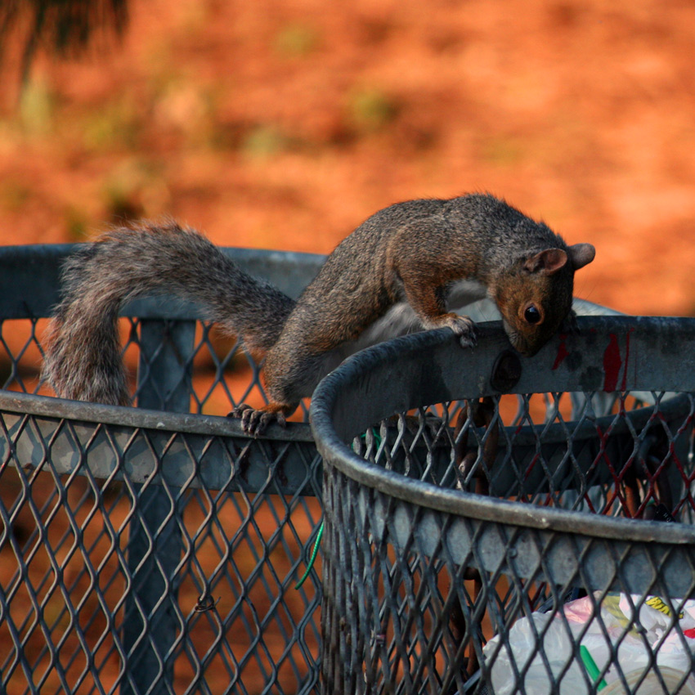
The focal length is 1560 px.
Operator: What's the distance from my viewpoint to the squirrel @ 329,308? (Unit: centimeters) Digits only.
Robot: 105.8
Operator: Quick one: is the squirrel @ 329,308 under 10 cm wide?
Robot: yes
